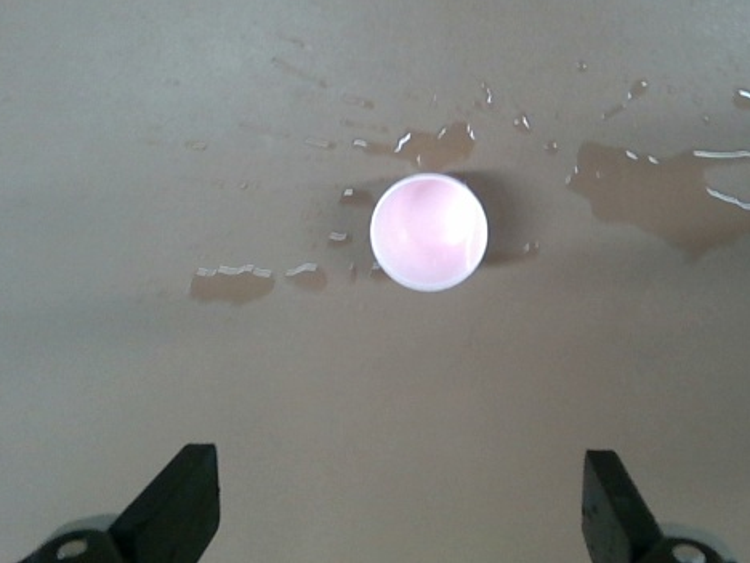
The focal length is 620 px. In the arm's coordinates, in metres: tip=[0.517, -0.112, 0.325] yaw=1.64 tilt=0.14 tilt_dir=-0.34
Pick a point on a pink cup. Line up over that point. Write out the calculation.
Pink cup: at (430, 233)
Going straight down, the gripper lands at: (447, 255)
Gap right in the picture ≈ -0.012 m
Gap up in the picture ≈ 0.014 m
Picture right, in the arm's axes = (cos(yaw), sin(yaw)) = (cos(1.64), sin(1.64)) = (-0.069, 0.998)
Picture up, in the arm's axes = (-sin(yaw), cos(yaw)) = (-0.998, -0.069)
Move = gap right × picture right + gap up × picture up = -0.012 × (-0.069, 0.998) + 0.014 × (-0.998, -0.069) = (-0.013, -0.013) m
Target = tip + move = (0.517, -0.112) + (-0.013, -0.013) = (0.504, -0.125) m
Distance to move = √((-0.013)² + (-0.013)²) = 0.018 m
Lined up to begin with (within 0.02 m)? 0.018 < 0.02, so yes
